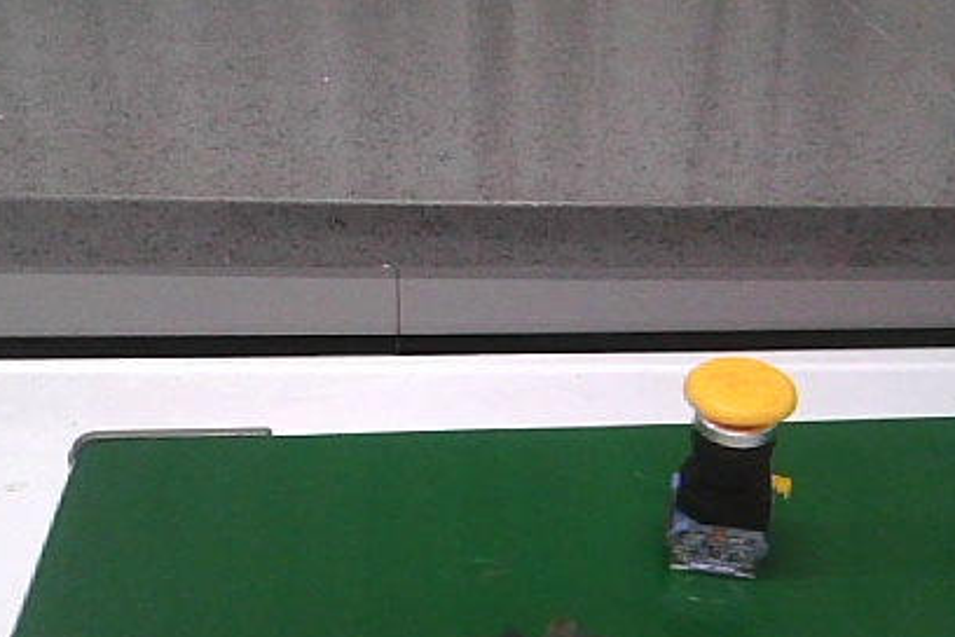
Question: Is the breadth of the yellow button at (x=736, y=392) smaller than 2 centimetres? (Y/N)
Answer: N.

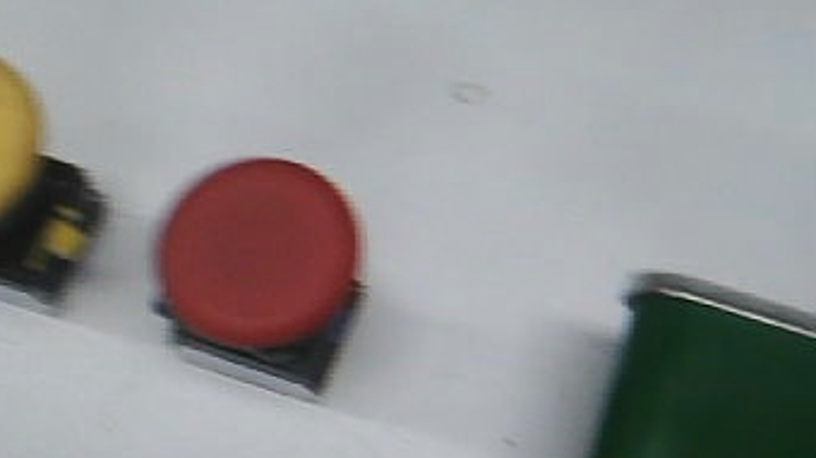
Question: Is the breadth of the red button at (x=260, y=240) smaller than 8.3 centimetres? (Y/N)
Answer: Y.

